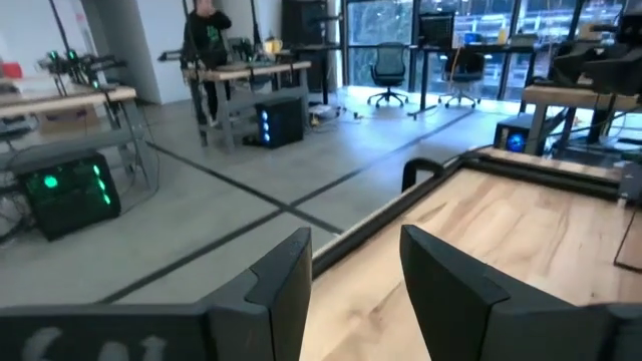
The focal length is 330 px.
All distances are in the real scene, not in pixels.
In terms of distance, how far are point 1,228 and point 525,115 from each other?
162.99 inches

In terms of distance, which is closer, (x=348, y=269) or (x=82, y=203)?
(x=348, y=269)

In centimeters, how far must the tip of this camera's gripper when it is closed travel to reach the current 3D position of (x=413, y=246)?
2.4

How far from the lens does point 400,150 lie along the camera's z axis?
3509 mm

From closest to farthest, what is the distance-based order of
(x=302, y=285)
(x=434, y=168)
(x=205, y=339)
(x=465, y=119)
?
1. (x=205, y=339)
2. (x=302, y=285)
3. (x=434, y=168)
4. (x=465, y=119)

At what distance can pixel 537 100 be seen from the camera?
72.70 inches

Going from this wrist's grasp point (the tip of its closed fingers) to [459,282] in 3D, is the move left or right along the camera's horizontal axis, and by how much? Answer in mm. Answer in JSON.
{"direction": "right", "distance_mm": 18}

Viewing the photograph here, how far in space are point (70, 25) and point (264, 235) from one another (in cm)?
443.2

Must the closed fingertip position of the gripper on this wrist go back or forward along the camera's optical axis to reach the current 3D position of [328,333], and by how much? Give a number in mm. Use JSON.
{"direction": "forward", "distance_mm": 277}

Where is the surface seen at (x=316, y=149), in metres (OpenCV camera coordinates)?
(-0.086, -0.381, 3.634)

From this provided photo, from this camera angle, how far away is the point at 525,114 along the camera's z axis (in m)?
2.77

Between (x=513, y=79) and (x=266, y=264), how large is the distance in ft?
18.30

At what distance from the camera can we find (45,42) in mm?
3566

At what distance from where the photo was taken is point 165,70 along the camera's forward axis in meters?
5.14

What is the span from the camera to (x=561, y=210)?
620mm

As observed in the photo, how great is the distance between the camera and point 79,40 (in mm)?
4409

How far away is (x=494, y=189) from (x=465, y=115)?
4447 millimetres

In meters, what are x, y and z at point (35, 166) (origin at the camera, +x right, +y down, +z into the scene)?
(-1.862, -0.111, 2.074)

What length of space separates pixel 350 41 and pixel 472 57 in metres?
2.17

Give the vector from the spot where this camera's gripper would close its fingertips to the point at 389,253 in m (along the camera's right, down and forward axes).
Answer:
(0.095, 0.092, 0.412)

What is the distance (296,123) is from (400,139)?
123.9cm

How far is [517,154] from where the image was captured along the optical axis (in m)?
0.89

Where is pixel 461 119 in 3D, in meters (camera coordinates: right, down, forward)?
(1.935, -0.903, 4.549)

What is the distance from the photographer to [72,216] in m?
2.26

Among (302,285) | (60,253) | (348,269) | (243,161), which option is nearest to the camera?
(302,285)

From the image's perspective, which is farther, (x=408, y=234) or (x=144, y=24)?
(x=144, y=24)

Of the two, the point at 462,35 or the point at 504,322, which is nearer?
the point at 504,322
